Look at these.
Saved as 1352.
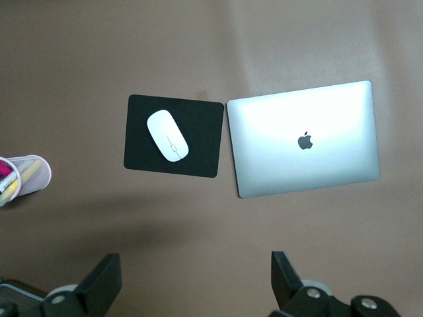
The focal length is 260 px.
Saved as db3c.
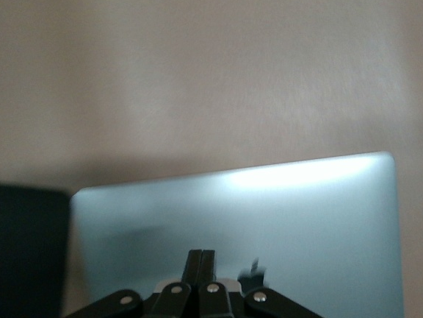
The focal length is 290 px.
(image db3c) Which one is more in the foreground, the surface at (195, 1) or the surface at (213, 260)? the surface at (213, 260)
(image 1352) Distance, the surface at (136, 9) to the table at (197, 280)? 607 mm
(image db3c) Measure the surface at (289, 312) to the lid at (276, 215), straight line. 175 mm
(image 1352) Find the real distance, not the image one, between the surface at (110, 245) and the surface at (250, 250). 319 mm
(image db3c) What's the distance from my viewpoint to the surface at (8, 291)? 271 mm
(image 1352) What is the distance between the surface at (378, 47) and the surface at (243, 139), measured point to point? 337 mm
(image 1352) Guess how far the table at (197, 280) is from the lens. 579 mm
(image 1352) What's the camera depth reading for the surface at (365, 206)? 554 mm
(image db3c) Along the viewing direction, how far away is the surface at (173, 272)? 269 mm
